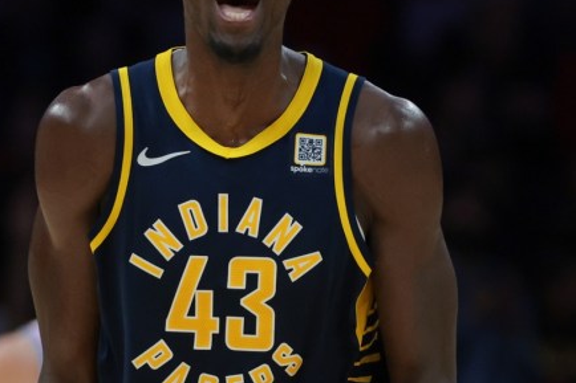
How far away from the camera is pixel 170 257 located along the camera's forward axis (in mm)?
7183

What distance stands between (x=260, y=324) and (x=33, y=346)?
4.05 m

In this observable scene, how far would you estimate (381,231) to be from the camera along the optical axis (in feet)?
23.8

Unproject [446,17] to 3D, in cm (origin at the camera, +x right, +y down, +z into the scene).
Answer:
(82, -90, 2332)

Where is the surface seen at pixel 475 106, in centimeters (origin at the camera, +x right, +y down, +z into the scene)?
(93, -42, 2229)

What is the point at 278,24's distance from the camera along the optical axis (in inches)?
285

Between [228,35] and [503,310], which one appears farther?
[503,310]

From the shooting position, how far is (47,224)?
7403mm

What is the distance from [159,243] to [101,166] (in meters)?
0.17

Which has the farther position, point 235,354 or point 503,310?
point 503,310

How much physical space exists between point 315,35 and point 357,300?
15.9m

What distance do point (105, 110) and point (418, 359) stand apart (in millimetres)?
654

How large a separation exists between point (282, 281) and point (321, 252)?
8 centimetres

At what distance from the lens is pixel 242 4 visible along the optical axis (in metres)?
7.18

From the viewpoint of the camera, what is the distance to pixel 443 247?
293 inches

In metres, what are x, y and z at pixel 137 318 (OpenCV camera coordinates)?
(-0.24, 0.21, 7.24)

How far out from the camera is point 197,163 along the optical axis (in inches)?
285

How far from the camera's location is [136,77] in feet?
24.3

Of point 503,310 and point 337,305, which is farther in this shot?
point 503,310

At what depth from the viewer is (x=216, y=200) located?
717 cm

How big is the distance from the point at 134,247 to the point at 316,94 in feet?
1.32
